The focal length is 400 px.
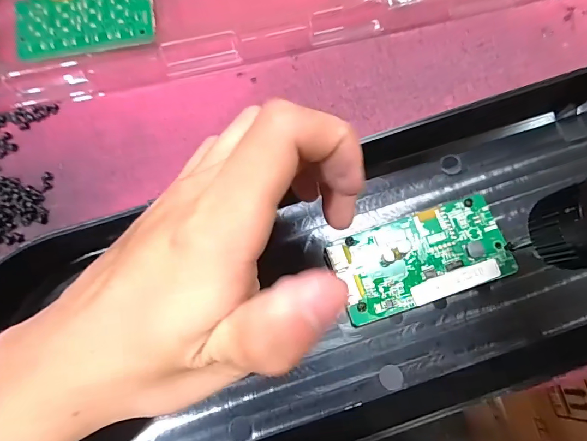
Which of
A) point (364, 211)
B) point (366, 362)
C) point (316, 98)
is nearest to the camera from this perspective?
point (366, 362)

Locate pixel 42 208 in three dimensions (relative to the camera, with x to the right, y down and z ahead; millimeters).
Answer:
(-151, -7, 242)

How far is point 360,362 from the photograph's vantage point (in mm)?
215

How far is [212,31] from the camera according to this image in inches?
11.15

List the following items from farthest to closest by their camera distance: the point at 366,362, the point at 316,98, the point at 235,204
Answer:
the point at 316,98
the point at 366,362
the point at 235,204

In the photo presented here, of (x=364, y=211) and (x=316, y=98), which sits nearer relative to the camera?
(x=364, y=211)

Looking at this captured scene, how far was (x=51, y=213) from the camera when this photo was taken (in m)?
0.243

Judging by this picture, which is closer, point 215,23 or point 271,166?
point 271,166

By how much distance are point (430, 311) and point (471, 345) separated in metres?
0.027

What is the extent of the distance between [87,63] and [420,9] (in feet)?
0.761

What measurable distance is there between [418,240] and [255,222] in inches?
5.34

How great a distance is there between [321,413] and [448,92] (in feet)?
0.701

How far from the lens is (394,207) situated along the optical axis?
23.9 cm

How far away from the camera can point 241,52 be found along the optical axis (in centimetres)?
27.7

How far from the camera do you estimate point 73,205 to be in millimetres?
244

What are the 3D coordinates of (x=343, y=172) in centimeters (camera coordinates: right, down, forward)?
(1.7, -1.6, 13.6)

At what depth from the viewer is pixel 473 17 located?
28.8 centimetres

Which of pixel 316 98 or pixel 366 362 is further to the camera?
pixel 316 98

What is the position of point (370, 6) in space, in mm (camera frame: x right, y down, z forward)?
(55, -151, 290)

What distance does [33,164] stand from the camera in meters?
0.253

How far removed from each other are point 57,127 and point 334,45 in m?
0.192

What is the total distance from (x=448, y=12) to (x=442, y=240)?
0.560ft

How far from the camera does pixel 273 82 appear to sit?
0.899ft
